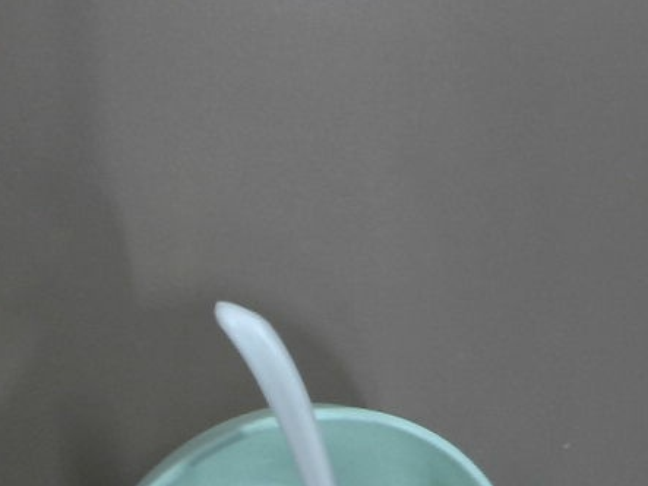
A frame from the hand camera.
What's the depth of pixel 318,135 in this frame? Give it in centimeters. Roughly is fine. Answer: About 24 cm.
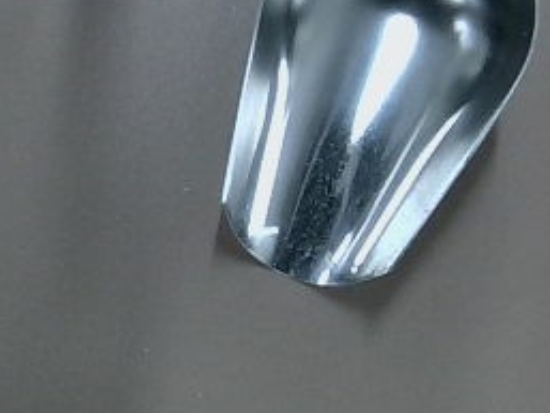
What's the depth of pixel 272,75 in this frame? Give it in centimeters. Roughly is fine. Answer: About 37 cm.
